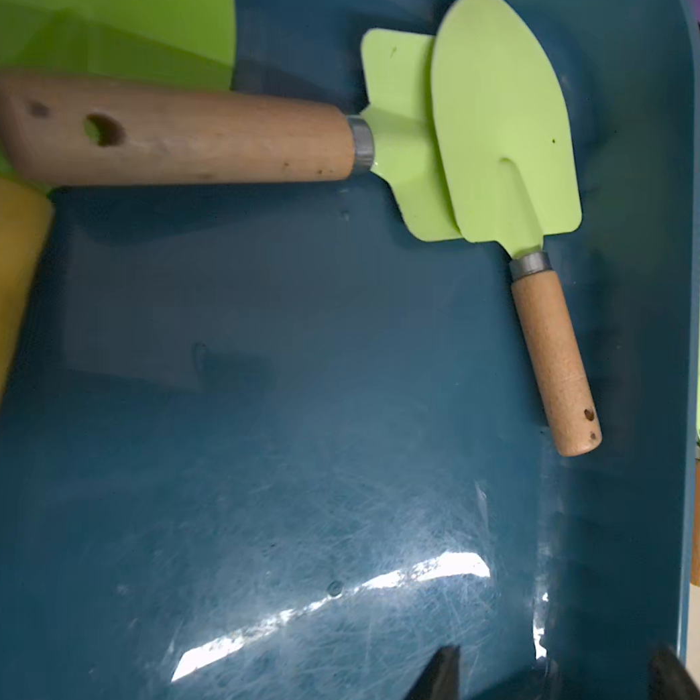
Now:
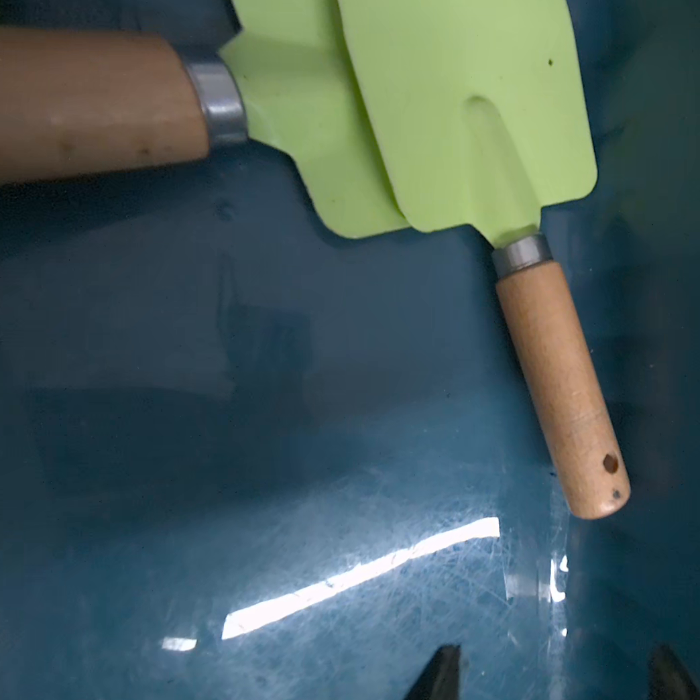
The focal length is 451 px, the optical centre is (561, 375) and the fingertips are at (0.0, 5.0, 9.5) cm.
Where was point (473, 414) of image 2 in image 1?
[491, 376]
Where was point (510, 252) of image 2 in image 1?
[523, 262]
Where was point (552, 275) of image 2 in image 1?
[551, 279]
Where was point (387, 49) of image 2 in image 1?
[458, 123]
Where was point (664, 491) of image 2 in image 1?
[625, 452]
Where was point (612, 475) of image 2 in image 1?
[590, 422]
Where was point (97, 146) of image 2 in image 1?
[300, 166]
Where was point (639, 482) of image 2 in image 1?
[608, 433]
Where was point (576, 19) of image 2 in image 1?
[571, 115]
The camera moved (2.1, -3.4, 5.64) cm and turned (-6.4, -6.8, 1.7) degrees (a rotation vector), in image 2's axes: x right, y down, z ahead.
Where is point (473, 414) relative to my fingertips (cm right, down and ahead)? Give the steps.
In image 1: (491, 376)
Lens distortion: small
Without the rotation = (491, 376) rotated by (6.4, 6.8, -1.7) degrees = (544, 327)
Shift in y = 327 − 414 = -87 px
Pixels from centre = 327 − 375 = -48 px
Depth = (focal length × move down − pixels from centre × move ahead) ÷ shift = (451 × (-3.4) − (-48) × 5.64) ÷ (-87) = (-1533.4 − (-270.72)) ÷ (-87) = -1262.68 ÷ (-87) = 14.5 cm
Right of the camera = (x − centre x) × depth ÷ focal length = (473 − 561) × 14.5 ÷ 451 = -2.8 cm
Down from the camera = (y − centre y) × depth ÷ focal length = (414 − 375) × 14.5 ÷ 451 = 1.3 cm
Offset = (right, down, depth) − fingertips = (-2.8, 1.3, 14.5) − (0.0, 5.0, 9.5) = (-2.8, -3.7, 5.0) cm
Is that point where the fingertips would close? no
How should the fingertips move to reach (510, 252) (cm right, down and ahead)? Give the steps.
In image 1: (523, 262)
Lens distortion: small
Without the rotation = (523, 262) rotated by (6.4, 6.8, -1.7) degrees = (572, 208)
Shift in x = 572 − 510 = 62 px
Pixels from centre = 572 − 561 = 11 px
Depth = (focal length × move right − pixels from centre × move ahead) ÷ shift = (451 × 2.1 − 11 × 5.64) ÷ 62 = (947.1 − 62.04) ÷ 62 = 885.06 ÷ 62 = 14.3 cm
Right of the camera ≈ -1.6 cm
Down from the camera ≈ -3.7 cm
Offset = (right, down, depth) − fingertips = (-1.6, -3.7, 14.3) − (0.0, 5.0, 9.5) = (-1.6, -8.7, 4.8) cm
Is that point where the fingertips would close? no
